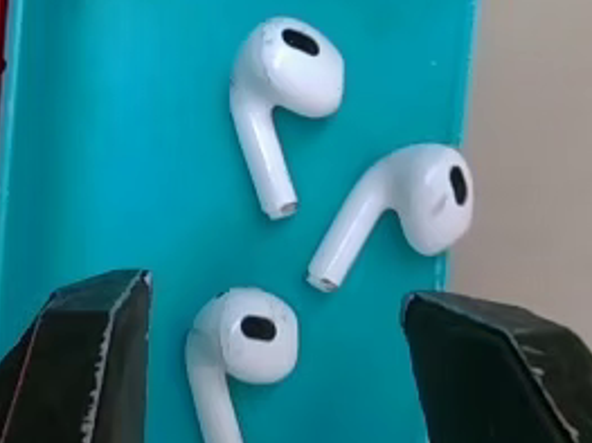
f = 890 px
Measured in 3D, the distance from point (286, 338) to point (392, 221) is 29 millimeters.
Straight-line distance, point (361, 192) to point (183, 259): 33 millimeters.
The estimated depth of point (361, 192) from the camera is 154 millimeters.
